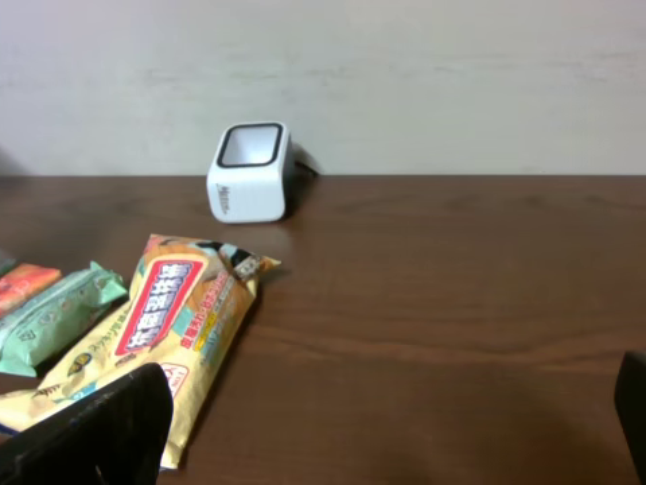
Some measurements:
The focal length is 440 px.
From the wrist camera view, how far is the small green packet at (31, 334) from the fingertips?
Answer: 346 millimeters
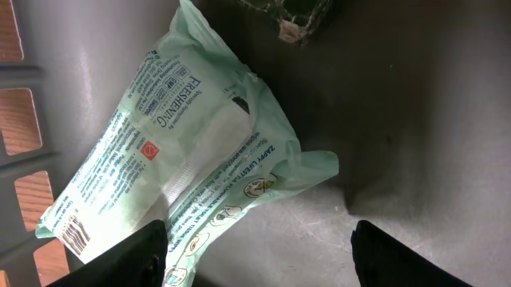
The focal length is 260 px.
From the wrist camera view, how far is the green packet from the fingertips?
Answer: 36 millimeters
